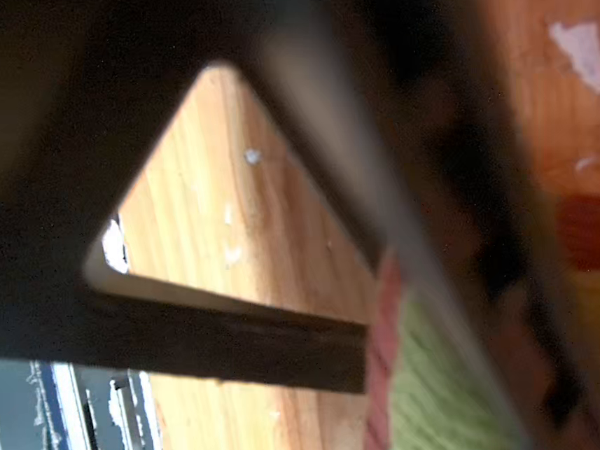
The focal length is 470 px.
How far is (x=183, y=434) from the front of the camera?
150 mm

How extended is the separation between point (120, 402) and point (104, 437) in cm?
2.1

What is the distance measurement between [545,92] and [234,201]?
3.00 inches

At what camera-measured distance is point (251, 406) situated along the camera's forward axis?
5.05 inches

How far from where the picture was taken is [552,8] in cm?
7.0

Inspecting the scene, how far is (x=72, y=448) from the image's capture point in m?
0.20

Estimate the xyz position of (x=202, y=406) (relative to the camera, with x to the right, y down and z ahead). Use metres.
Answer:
(-0.026, 0.049, 0.142)

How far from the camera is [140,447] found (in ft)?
0.57

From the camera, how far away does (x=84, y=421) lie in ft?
0.65

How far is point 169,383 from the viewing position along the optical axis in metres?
0.15

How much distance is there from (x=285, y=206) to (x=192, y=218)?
0.105 ft

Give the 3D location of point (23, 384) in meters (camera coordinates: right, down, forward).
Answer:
(-0.104, 0.061, 0.216)

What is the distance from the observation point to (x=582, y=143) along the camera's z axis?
0.07 m

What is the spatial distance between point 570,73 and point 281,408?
0.10 meters

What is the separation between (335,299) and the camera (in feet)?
0.35

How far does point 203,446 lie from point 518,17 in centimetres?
13.3

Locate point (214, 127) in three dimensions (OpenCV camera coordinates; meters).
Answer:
(-0.018, -0.021, 0.125)
